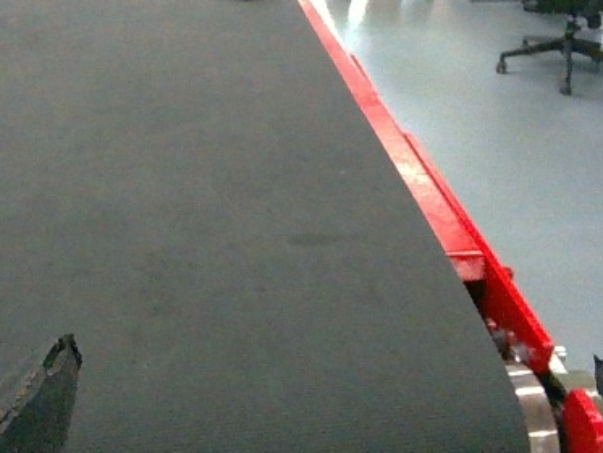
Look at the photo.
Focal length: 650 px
- distance from camera to the surface at 67,177 (inches): 23.7
- distance from camera to the surface at 130,165 (inches): 24.6
- distance from camera to the surface at 248,31 (inches): 39.9
- distance from camera to the surface at 438,340 (inches): 17.0
- distance from camera to the surface at 29,207 (inches): 21.7
- distance from camera to the surface at 67,123 (inches): 27.9
